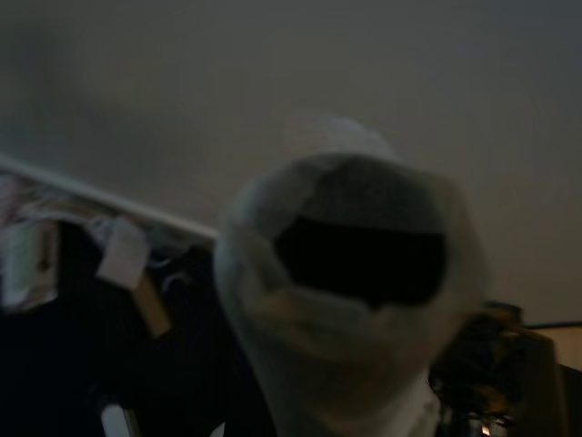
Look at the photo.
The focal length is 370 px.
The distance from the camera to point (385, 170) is 10.0 centimeters.
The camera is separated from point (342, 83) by 31.7 centimeters.
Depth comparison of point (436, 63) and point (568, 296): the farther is point (568, 296).
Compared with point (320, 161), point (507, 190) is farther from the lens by 30.0 centimeters.
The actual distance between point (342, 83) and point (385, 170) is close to 24.1 centimeters.
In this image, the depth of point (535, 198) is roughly 40.3 centimeters.
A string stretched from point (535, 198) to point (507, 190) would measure 3.3 centimeters.
